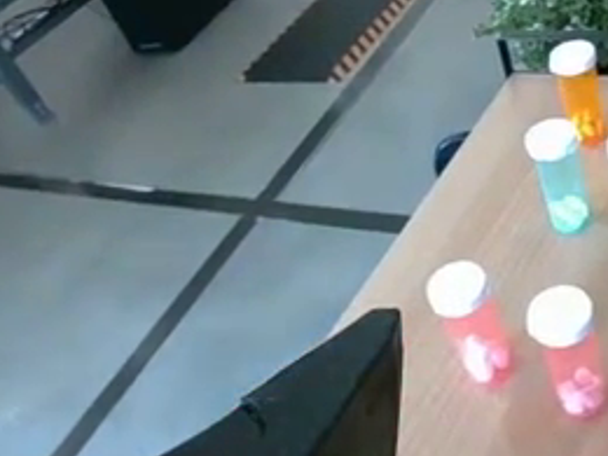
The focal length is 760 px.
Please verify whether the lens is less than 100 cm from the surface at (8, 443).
no
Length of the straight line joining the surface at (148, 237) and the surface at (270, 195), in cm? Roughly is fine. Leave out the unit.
39
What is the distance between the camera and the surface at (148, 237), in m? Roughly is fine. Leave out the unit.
2.46
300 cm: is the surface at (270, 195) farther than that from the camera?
no
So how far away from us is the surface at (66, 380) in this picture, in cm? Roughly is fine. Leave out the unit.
209
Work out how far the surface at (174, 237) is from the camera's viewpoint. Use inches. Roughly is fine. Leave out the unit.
95
